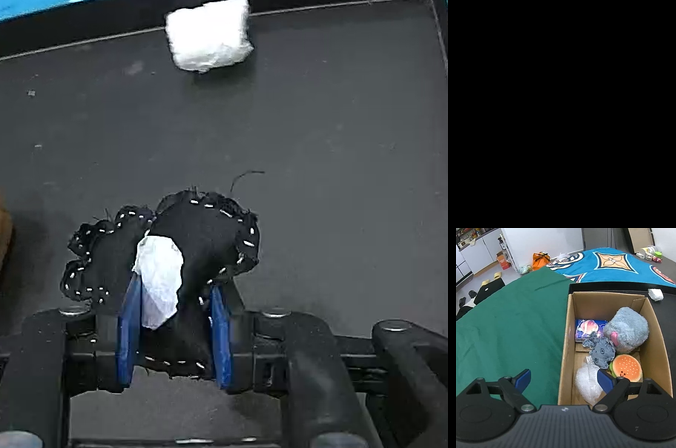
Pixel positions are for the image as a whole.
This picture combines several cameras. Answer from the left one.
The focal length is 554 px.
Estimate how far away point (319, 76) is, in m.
0.291
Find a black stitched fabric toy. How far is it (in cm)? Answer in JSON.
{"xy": [205, 243], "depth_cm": 13.5}
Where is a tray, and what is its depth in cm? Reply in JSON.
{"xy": [312, 146], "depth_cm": 27.1}
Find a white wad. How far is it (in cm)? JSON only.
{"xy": [209, 33], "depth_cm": 29.7}
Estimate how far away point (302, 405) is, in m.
0.066
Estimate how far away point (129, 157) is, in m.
0.305
